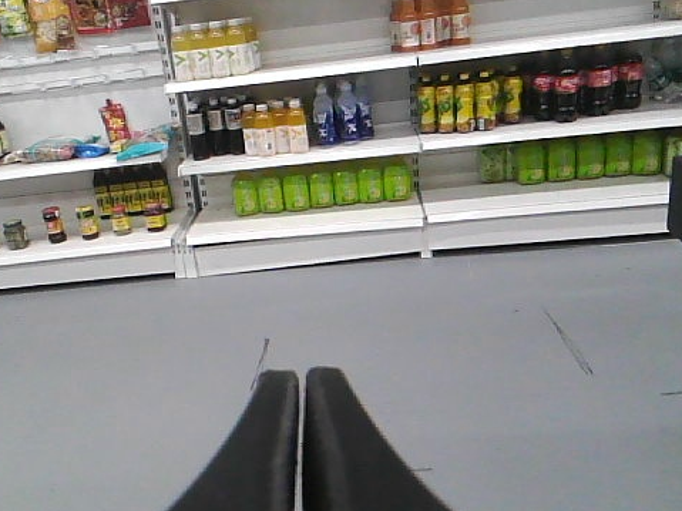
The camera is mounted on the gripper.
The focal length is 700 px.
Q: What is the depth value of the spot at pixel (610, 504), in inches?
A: From where the picture was taken, the spot at pixel (610, 504) is about 55.5 in away.
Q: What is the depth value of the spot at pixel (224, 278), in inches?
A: From where the picture was taken, the spot at pixel (224, 278) is about 103.5 in away.
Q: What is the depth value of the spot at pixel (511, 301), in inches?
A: From where the picture was taken, the spot at pixel (511, 301) is about 88.6 in away.
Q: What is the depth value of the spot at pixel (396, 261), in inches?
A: From where the picture was taken, the spot at pixel (396, 261) is about 103.7 in away.
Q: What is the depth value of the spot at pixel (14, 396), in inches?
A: From where the picture was taken, the spot at pixel (14, 396) is about 77.4 in away.
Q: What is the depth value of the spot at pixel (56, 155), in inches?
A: From where the picture was taken, the spot at pixel (56, 155) is about 103.3 in away.
